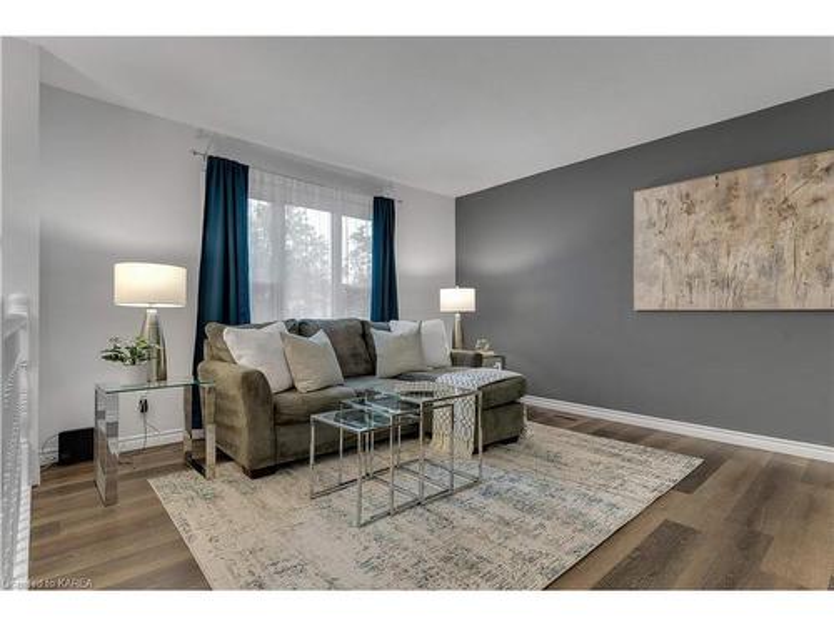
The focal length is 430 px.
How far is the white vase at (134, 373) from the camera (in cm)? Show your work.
Edge pixels: (119, 373), (148, 373)
True size ≈ 20.6 cm
Apparent size = 148 − 119 = 29 px
Depth = focal length × true size / apparent size = 430 × 20.6 / 29 = 305.4 cm
